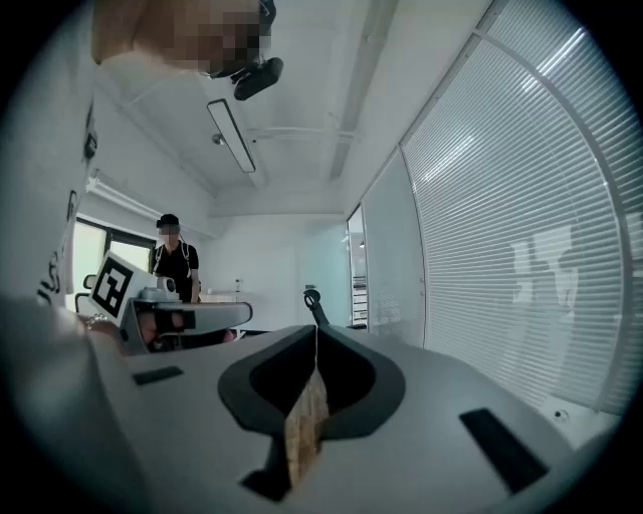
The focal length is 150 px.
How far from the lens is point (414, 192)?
1067 millimetres

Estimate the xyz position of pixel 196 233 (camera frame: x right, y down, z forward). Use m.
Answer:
(-2.420, -0.380, 2.438)

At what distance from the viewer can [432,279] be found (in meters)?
0.91

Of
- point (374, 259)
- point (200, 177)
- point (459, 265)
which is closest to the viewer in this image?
point (459, 265)

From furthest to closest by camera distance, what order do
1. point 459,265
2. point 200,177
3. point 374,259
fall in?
point 200,177, point 374,259, point 459,265

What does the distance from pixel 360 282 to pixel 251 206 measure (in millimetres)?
2980

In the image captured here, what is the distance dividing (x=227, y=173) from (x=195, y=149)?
0.86m

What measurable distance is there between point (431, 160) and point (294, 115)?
211.8cm

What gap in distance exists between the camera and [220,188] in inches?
124.49

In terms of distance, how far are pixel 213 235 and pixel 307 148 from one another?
2.60 meters

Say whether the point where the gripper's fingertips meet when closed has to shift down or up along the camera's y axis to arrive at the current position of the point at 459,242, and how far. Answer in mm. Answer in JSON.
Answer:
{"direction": "up", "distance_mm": 113}

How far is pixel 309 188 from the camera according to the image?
332.0 centimetres

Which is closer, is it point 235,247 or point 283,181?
point 235,247

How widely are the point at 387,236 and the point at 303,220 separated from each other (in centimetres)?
203.1

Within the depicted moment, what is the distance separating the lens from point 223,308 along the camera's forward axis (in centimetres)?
13.9

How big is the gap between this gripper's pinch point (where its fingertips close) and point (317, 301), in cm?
150.9

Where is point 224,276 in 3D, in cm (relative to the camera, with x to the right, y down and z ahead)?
(-207.9, 51.2, 292.0)

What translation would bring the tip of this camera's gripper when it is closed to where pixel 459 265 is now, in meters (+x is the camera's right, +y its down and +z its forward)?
(0.804, 0.020, 0.579)

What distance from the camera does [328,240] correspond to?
317.3 cm

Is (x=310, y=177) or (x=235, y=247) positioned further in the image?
(x=310, y=177)

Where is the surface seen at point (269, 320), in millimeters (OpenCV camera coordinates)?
(-1058, 1407, 2884)

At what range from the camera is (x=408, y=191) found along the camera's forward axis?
3.742 ft

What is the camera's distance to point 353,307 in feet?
9.96

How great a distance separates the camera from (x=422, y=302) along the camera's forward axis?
100.1 centimetres

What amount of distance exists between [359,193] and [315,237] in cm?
129.4

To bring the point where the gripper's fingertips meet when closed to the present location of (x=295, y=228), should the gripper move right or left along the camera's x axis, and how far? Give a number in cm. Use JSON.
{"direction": "left", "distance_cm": 52.6}

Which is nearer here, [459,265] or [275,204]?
[459,265]
